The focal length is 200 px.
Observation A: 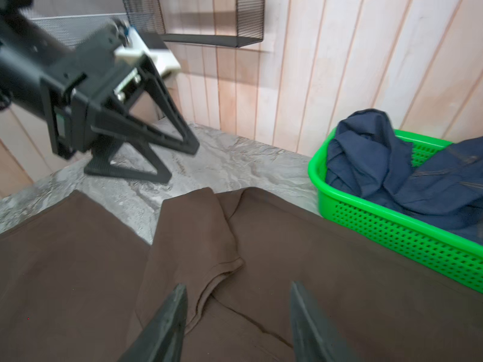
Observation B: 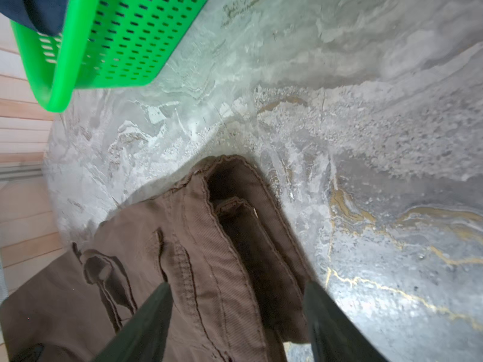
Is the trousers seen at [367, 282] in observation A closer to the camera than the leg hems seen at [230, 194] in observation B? nope
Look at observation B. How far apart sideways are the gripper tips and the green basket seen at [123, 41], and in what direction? 8.4 centimetres left
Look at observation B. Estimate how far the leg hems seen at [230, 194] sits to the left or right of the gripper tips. 0.4 centimetres left
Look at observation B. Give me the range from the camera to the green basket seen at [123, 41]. 15.7 centimetres
